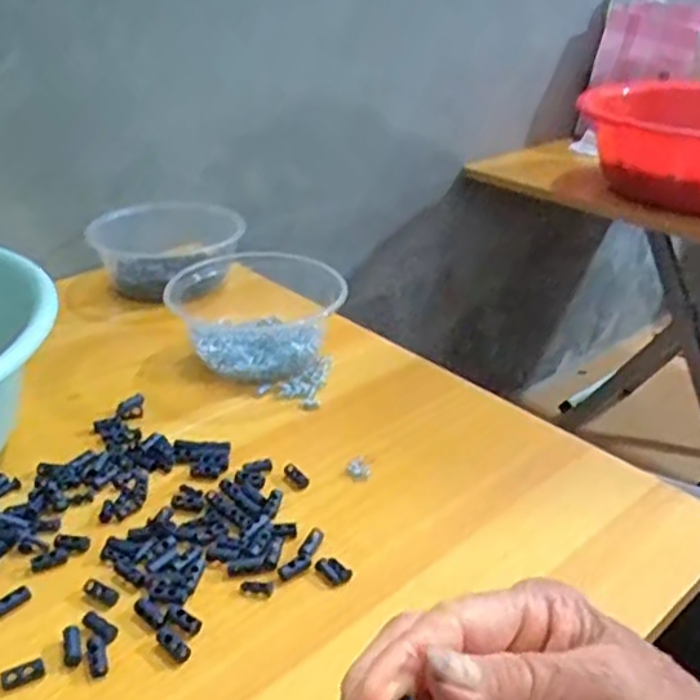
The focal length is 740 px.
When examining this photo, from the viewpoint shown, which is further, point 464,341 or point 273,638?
point 464,341

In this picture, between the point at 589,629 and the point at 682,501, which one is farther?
the point at 682,501

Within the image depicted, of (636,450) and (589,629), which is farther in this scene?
(636,450)

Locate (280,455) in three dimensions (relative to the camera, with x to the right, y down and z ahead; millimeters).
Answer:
(-45, 68, 478)

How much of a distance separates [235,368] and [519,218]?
899 mm

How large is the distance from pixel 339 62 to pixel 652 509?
0.681 meters

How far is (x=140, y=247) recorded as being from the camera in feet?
2.399

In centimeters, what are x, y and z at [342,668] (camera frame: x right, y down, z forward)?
(-0.3, 15.0, 34.8)

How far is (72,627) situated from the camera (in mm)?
355

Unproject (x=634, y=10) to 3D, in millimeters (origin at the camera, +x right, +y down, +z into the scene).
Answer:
(428, -510, 1111)

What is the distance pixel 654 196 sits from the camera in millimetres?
959

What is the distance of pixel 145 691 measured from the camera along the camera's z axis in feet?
1.085

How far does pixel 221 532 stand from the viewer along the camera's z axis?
16.19 inches

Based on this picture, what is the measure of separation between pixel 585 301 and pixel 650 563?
114.3 centimetres

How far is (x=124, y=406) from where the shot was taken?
0.520 meters

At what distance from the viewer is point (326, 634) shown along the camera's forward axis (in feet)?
1.187

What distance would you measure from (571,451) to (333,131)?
1.930ft

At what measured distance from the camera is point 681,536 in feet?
1.405

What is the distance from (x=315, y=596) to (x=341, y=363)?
8.83 inches

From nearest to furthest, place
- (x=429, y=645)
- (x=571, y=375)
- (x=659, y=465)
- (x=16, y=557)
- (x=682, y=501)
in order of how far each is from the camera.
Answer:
1. (x=429, y=645)
2. (x=16, y=557)
3. (x=682, y=501)
4. (x=659, y=465)
5. (x=571, y=375)

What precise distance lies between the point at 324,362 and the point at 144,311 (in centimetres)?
18.8

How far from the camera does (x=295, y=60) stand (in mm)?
885

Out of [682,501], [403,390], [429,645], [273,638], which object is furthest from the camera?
[403,390]
